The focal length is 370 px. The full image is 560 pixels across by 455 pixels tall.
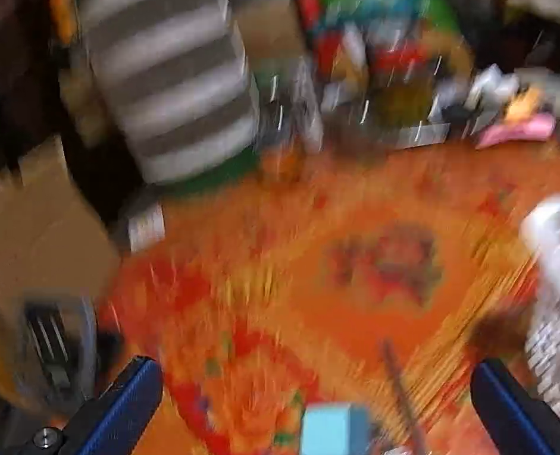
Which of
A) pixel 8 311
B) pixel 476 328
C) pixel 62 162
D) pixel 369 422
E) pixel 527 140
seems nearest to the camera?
pixel 369 422

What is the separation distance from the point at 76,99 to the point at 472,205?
109.7 centimetres

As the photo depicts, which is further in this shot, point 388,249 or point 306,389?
point 388,249

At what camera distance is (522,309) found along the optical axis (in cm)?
26.5

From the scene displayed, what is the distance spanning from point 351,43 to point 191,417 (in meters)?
0.996

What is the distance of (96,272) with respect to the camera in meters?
0.471

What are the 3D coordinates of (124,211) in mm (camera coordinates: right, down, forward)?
(-311, -35, 683)

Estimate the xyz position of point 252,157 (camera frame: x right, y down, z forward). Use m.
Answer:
(-0.049, -0.121, 0.621)

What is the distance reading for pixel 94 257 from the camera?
0.474m

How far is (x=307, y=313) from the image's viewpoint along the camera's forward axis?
0.346 metres

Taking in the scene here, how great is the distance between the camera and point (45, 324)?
312mm

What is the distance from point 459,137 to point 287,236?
31.1 centimetres

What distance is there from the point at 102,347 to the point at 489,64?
1.212 m

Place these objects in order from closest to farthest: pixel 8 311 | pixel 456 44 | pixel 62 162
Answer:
pixel 8 311 → pixel 62 162 → pixel 456 44

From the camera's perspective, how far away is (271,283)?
39.4 centimetres

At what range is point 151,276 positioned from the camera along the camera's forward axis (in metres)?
0.472

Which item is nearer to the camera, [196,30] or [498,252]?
[498,252]

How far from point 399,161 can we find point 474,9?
0.800 m

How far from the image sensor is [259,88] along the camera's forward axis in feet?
2.089

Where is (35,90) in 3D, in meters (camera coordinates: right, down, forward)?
(-0.775, -0.436, 0.902)

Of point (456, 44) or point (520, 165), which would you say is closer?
point (520, 165)

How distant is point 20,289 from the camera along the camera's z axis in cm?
33.0

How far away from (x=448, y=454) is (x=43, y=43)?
4.507 feet
